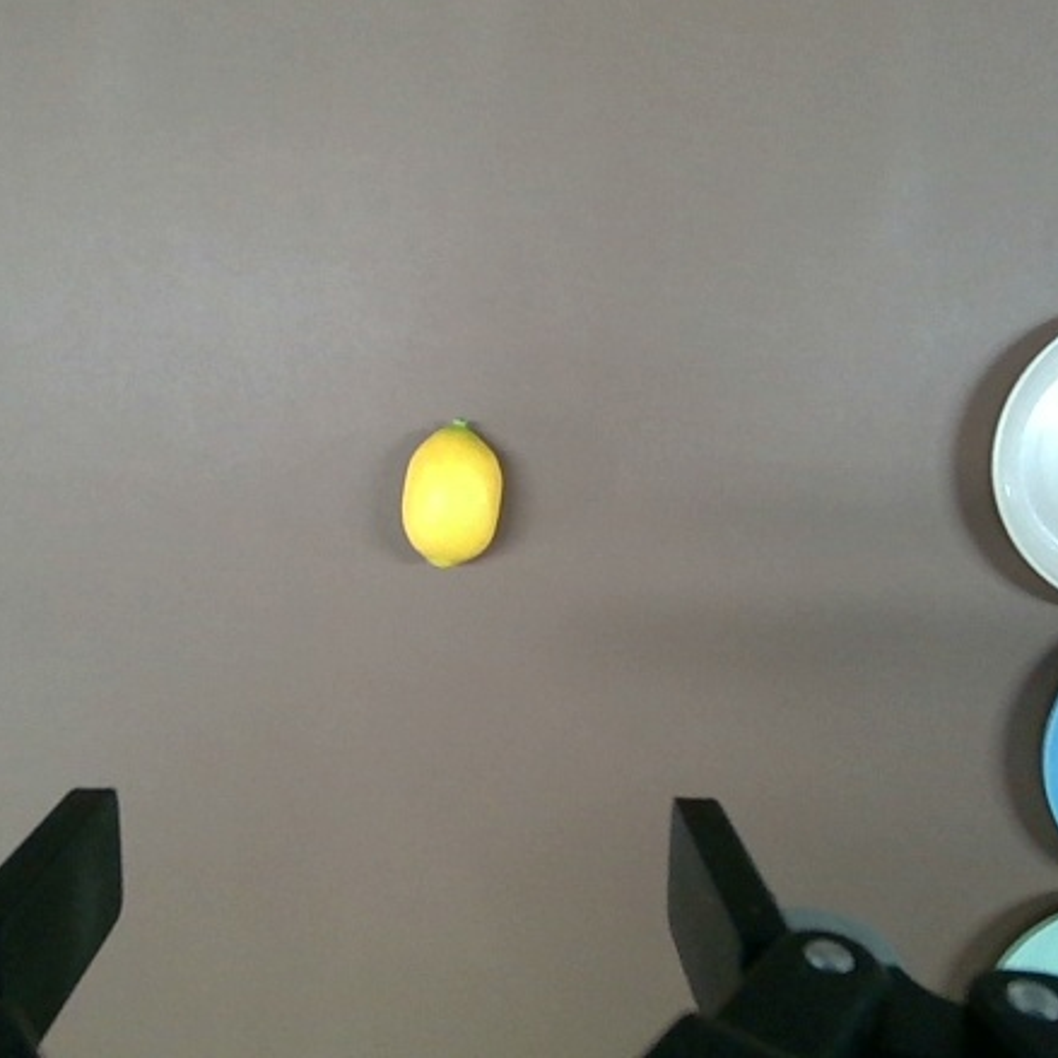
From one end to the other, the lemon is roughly 0.090 meters.
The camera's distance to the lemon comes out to 0.575 meters.
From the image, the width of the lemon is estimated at 0.060 meters.
